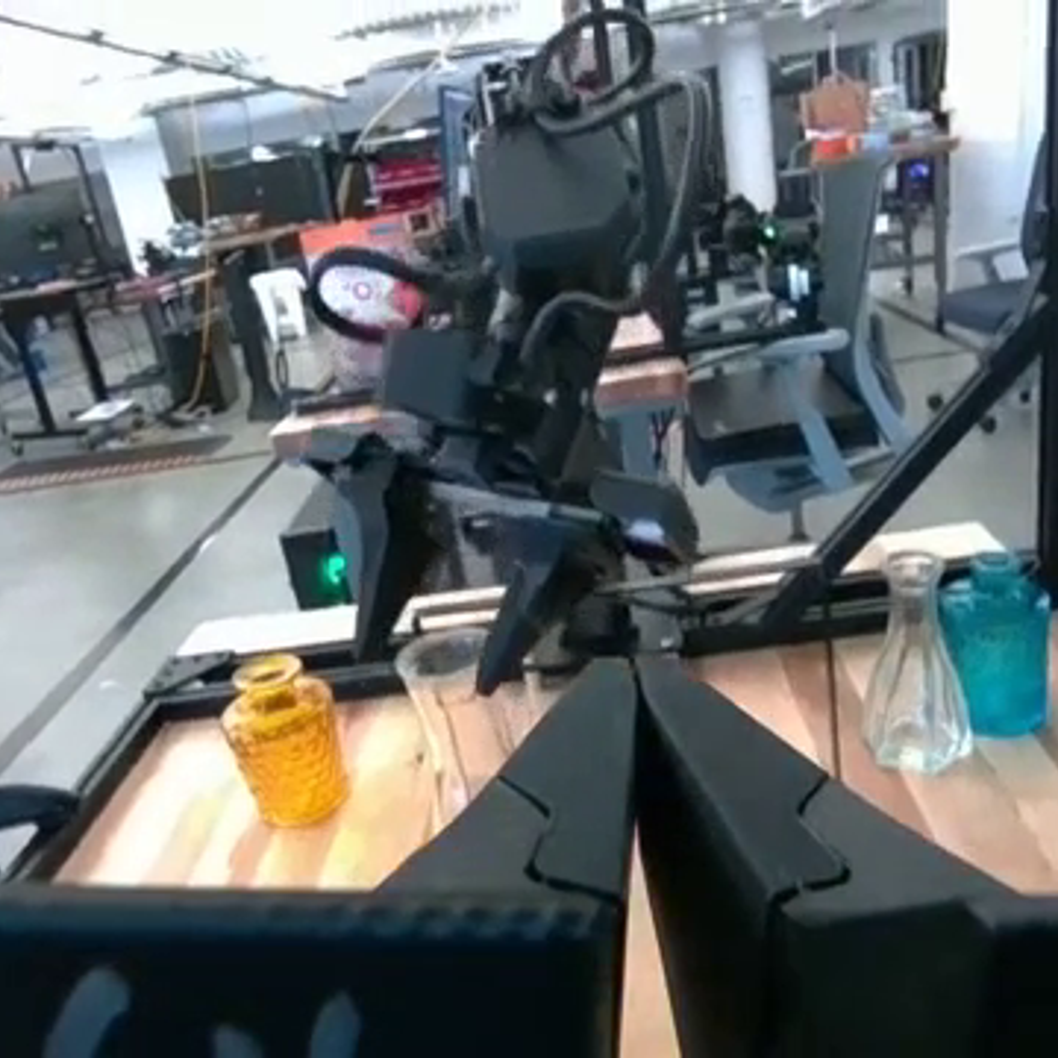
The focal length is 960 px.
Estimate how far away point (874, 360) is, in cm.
214.4
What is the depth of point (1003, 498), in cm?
300.5
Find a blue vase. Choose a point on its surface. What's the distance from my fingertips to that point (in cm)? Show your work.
Where the fingertips would meet: at (641, 704), depth ≈ 11.0 cm
Blue vase: at (994, 606), depth ≈ 57.7 cm
Ahead = object depth - fingertip depth = 57.7 - 11.0 = 46.7 cm
Right of the fingertips ≈ 25.9 cm
Down from the fingertips ≈ 2.3 cm
Distance = √(ahead² + right² + down²) = √(46.7² + 25.9² + 2.3²) = 53.5 cm
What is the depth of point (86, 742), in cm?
257.4
